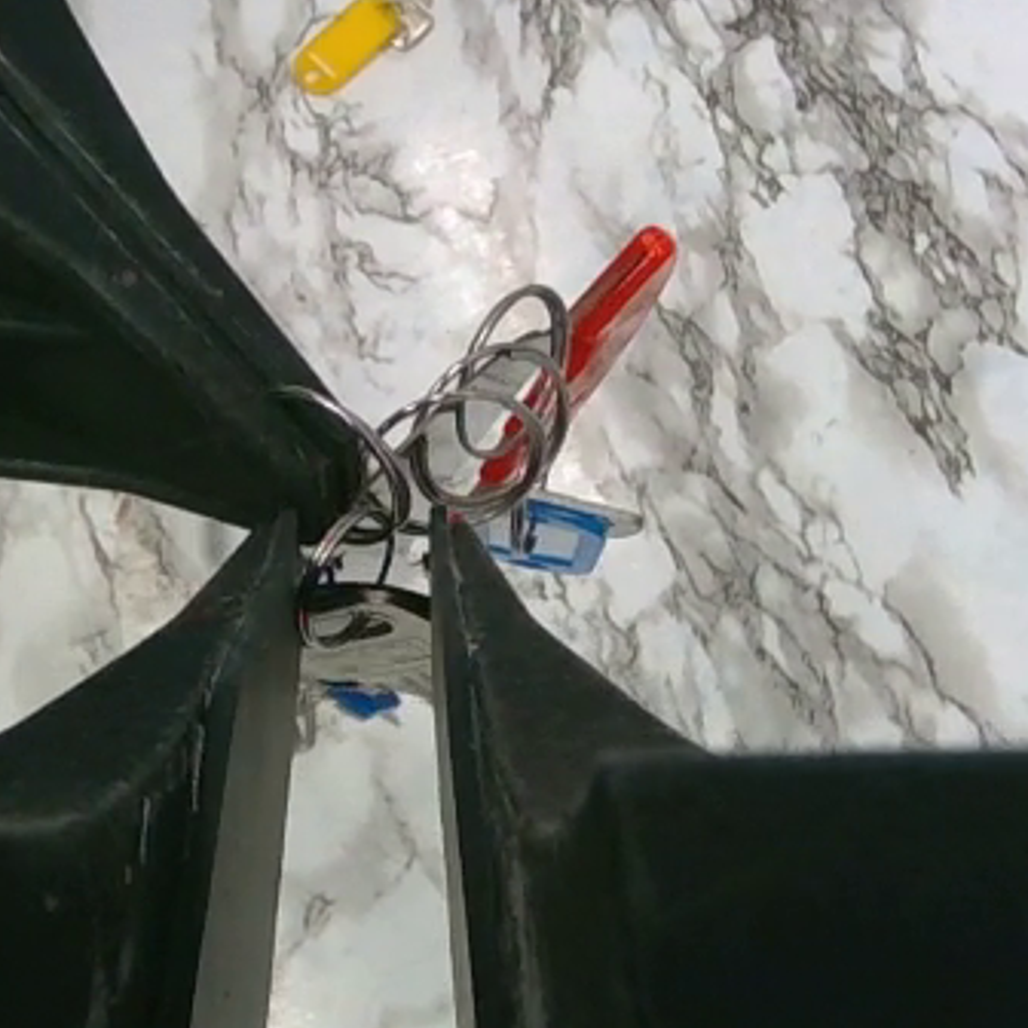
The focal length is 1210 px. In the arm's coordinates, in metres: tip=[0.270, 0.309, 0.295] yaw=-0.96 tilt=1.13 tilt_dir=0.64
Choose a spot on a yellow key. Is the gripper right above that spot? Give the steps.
Yellow key: at (362, 29)
Spot straight below the gripper: (367, 549)
Error right in the image ≈ -0.031 m
Error up in the image ≈ 0.238 m
Image right, in the arm's axes = (cos(yaw), sin(yaw)) = (cos(-0.96), sin(-0.96)) = (0.574, -0.819)
Image up, in the arm's axes = (-sin(yaw), cos(yaw)) = (0.819, 0.574)
Move = error right × image right + error up × image up = -0.031 × (0.574, -0.819) + 0.238 × (0.819, 0.574) = (0.177, 0.162) m
Goal = tip + move = (0.270, 0.309) + (0.177, 0.162) = (0.447, 0.471) m
Length of the move = √(0.177² + 0.162²) = 0.240 m
Lined up (within 0.02 m)? 0.240 ≥ 0.02, so no
